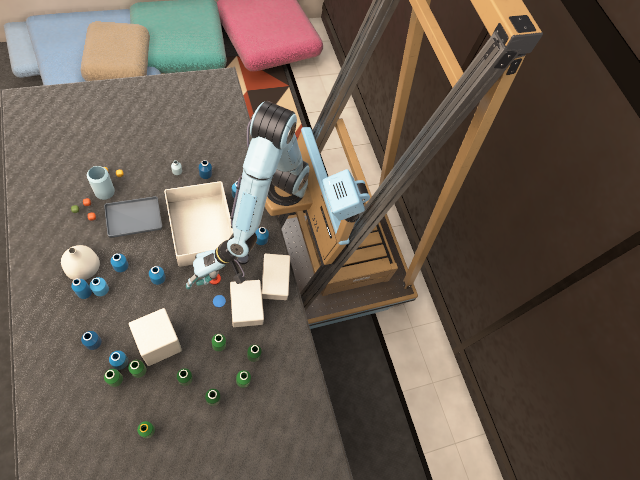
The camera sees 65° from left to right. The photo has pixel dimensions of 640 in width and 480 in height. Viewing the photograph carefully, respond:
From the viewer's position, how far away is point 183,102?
2.02 m

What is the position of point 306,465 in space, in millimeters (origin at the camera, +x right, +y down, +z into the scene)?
(-40, 674, 1498)

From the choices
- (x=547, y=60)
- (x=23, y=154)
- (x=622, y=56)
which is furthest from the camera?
(x=23, y=154)

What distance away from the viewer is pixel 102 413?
147.3cm

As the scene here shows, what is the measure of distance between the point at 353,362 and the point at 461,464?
654 mm

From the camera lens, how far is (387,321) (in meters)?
2.50

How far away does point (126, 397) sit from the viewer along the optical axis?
4.930 ft

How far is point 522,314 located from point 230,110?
55.00 inches

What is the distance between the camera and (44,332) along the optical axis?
1547 millimetres

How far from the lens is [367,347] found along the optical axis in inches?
95.91

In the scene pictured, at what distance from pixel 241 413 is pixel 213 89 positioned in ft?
4.22

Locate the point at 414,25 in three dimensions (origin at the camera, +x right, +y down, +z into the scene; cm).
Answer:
(27.4, -62.1, 145.2)

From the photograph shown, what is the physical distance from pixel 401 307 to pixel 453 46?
1.25 m

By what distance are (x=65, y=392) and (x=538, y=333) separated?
159.4 cm

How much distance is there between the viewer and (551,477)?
1.92 m

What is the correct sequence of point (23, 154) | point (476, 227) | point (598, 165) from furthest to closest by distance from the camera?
point (476, 227), point (23, 154), point (598, 165)

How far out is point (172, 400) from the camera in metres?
1.52

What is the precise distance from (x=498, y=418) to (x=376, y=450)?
0.56 meters

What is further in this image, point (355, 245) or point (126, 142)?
point (126, 142)

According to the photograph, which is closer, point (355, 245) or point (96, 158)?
point (355, 245)

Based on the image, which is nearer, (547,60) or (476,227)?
(547,60)

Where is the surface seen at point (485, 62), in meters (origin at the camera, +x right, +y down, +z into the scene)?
(0.337, -0.361, 1.020)

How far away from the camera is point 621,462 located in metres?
1.56
